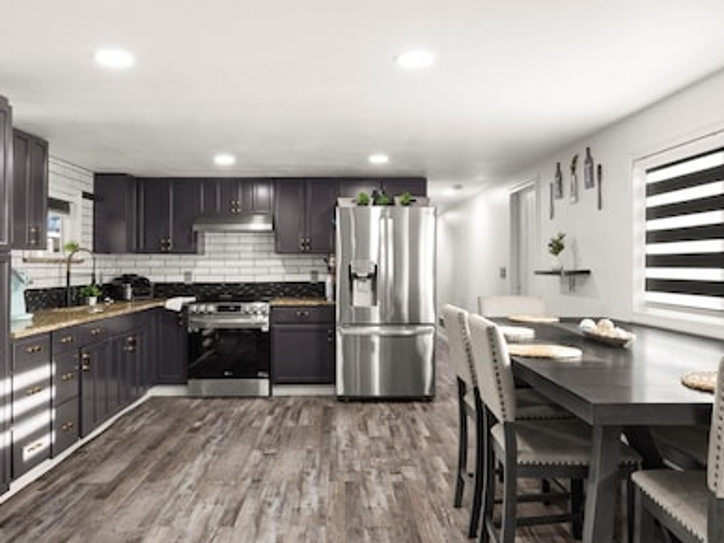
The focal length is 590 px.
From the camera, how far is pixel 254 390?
5577 millimetres

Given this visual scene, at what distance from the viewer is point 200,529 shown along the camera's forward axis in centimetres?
280

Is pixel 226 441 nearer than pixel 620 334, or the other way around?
pixel 620 334

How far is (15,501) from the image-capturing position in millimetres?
3173

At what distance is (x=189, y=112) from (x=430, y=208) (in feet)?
8.08

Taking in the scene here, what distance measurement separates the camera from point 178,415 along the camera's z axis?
4967mm

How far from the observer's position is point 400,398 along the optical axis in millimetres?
5460

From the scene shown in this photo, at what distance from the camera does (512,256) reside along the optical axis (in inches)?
257

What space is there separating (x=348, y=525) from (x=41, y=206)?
10.1ft

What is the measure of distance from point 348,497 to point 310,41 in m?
2.29

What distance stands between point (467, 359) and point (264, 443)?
2.01 meters

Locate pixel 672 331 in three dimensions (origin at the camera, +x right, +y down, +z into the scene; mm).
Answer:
(1703, 328, 3268)

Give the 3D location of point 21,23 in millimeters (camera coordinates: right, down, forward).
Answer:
(-1303, -949, 2272)

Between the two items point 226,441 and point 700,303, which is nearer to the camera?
point 700,303

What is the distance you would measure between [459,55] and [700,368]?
1596 mm

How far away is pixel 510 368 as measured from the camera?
220cm

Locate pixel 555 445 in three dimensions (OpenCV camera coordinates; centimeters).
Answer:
(71, 64, 220)

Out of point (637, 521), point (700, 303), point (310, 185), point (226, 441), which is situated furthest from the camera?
point (310, 185)

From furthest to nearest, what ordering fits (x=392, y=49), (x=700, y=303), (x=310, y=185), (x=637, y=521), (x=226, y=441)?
(x=310, y=185) > (x=226, y=441) > (x=700, y=303) > (x=392, y=49) > (x=637, y=521)

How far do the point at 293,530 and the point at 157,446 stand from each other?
1.72m

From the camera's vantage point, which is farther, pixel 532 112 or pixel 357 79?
pixel 532 112

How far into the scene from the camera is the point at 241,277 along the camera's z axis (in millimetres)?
6226

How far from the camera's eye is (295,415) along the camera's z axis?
496 centimetres
